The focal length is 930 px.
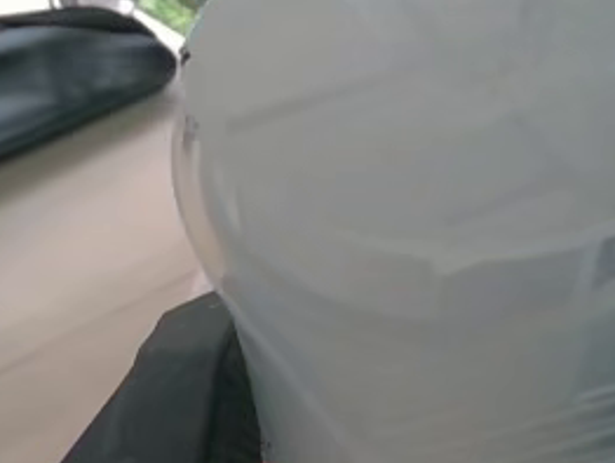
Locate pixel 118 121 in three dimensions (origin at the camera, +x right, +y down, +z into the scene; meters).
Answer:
(-0.125, -0.073, 0.635)

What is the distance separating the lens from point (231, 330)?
3.21 inches

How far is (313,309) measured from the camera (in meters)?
0.071

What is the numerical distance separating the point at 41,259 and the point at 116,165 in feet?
0.420

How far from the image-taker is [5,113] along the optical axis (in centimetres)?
52.7

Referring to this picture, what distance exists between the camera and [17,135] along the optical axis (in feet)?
1.714

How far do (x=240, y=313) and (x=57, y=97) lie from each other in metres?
0.522

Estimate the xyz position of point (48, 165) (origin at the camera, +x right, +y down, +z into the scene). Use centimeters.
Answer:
(-14.7, -3.7, 54.0)

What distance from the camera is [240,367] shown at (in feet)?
0.263

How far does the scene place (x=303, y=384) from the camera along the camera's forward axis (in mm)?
74

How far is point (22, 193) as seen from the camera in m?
0.505

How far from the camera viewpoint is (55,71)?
59.4 centimetres

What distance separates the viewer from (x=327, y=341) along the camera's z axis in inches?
2.82

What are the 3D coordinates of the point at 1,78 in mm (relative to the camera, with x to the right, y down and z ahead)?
(-178, -89, 555)
